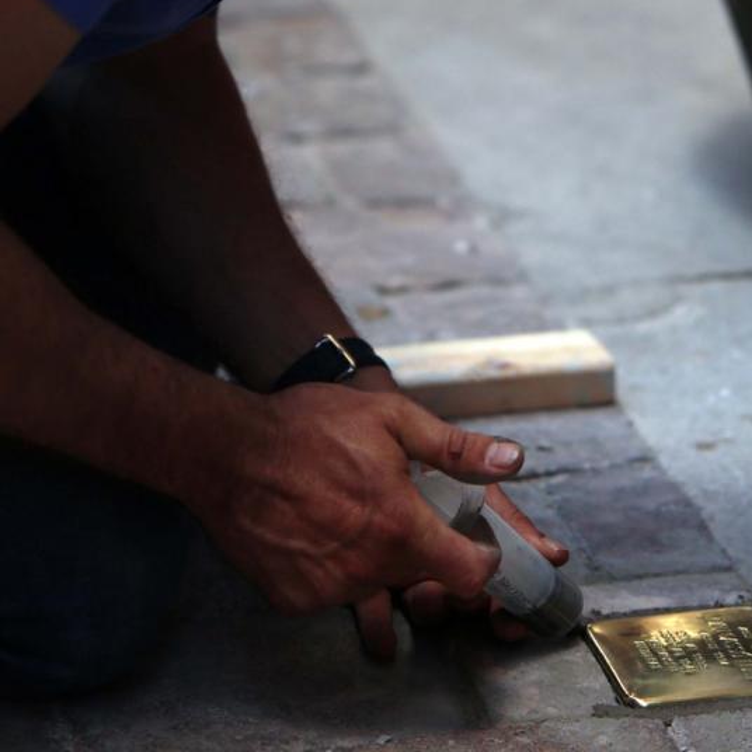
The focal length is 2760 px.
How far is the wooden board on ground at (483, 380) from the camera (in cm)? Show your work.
Opposite edges: (397, 383), (614, 363)
True span ≈ 14.7 cm
Span in pixels = sqrt((614 - 397)^2 + (383 - 363)^2) = 218 px
Depth = focal length * true span / span in pixels = 2760 * 14.7 / 218 = 186.1 cm
